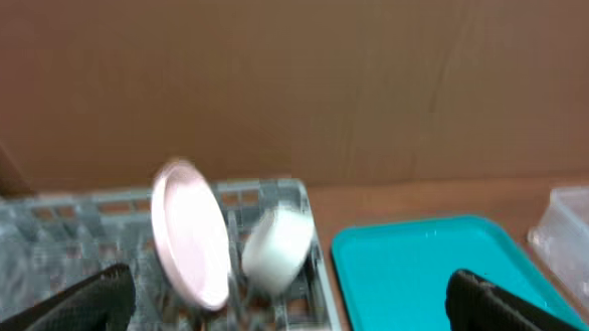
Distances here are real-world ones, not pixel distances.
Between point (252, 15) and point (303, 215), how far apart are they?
28.9 centimetres

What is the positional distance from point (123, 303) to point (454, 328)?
9.3 centimetres

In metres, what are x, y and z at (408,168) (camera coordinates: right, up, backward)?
(0.234, -0.006, -0.670)

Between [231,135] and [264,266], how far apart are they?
0.26 m

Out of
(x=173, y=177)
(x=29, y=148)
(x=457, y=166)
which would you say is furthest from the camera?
(x=457, y=166)

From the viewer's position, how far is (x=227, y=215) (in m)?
0.54

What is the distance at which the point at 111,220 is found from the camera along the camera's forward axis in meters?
0.52

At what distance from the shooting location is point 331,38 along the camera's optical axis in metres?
0.49

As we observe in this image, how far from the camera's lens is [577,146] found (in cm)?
68.6

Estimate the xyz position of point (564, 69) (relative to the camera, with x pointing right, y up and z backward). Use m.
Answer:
(0.476, 0.168, -0.572)

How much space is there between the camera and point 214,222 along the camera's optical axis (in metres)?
0.49

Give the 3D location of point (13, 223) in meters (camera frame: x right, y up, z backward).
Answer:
(-0.428, -0.089, -0.490)

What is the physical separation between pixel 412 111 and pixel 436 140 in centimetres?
9.3

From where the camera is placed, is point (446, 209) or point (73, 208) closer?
point (73, 208)

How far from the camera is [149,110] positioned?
52.9 centimetres

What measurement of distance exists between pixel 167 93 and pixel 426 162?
50.5 centimetres

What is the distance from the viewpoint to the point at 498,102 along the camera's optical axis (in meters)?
0.60

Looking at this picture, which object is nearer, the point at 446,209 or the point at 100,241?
the point at 100,241

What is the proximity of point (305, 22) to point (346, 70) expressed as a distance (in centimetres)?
10.2

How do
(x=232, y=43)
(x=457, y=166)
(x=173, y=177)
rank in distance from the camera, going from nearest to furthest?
1. (x=173, y=177)
2. (x=232, y=43)
3. (x=457, y=166)

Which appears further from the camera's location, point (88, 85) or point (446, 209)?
point (446, 209)

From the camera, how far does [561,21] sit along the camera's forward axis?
1.693ft

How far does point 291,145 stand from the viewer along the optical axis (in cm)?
60.1
